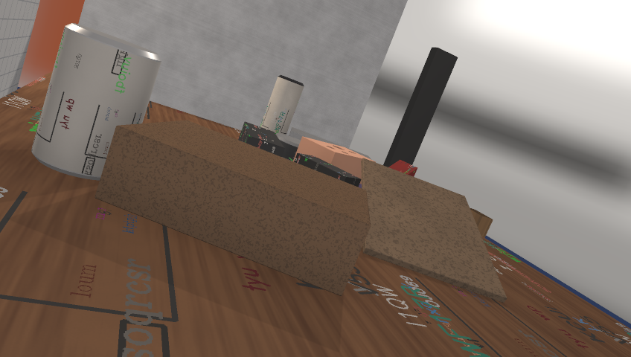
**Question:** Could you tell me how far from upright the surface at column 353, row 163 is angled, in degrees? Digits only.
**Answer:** 0

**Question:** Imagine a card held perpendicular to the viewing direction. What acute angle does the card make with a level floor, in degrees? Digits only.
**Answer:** 80

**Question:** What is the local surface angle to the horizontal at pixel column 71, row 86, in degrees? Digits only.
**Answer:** 90

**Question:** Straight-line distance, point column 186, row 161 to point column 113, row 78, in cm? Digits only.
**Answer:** 9.1

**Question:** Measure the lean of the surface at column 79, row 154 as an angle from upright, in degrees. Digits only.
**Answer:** 0

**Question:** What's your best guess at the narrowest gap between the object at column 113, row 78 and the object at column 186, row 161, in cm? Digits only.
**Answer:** 1.0

